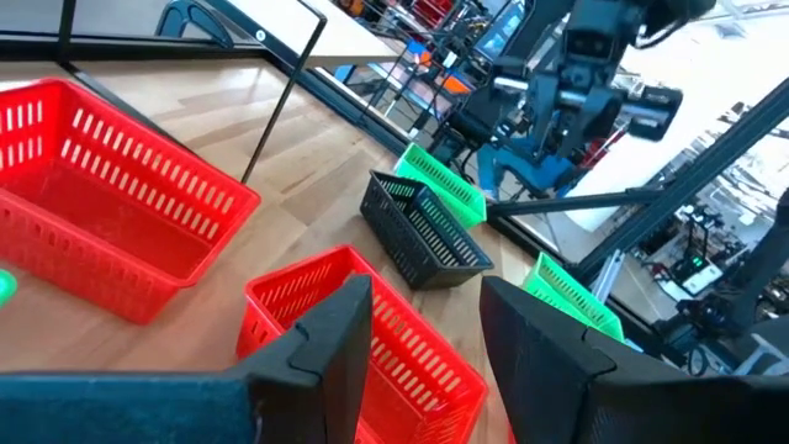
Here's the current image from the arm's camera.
When the black basket located at 445,269 is moved to the red basket located at 125,215, does it go right or left in the photo?
=> Left
From the camera's point of view, does the black basket located at 445,269 need to move closer or farther to get to the red basket located at 125,215?
=> Closer
